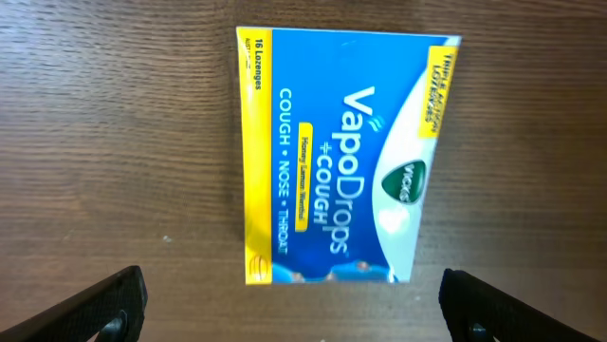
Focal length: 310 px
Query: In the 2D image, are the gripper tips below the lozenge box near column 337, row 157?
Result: yes
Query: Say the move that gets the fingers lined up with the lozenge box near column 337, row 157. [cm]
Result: right 1.4 cm, up 2.5 cm
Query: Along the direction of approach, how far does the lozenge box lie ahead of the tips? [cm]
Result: 4.2 cm
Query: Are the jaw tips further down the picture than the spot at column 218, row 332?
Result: no
